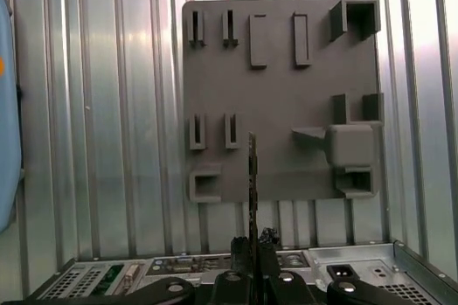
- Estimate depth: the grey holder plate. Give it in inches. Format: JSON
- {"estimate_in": 14.6}
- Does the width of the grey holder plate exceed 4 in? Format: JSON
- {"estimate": true}
